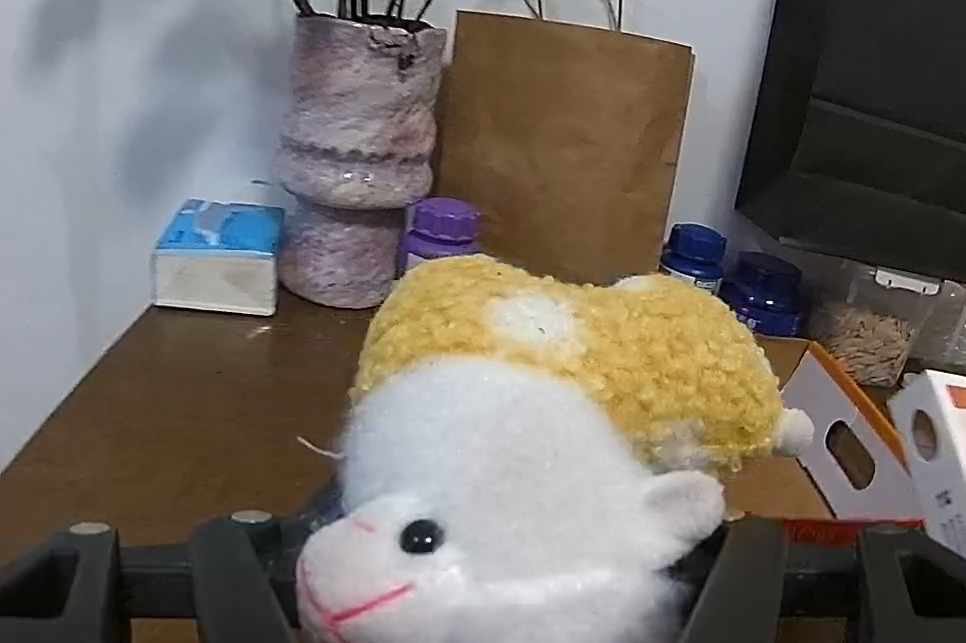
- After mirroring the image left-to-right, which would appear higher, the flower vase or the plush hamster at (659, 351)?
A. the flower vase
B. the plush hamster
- A. the flower vase
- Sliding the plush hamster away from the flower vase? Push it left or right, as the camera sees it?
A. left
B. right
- B. right
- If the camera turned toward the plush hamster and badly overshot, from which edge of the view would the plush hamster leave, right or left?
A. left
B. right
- A. left
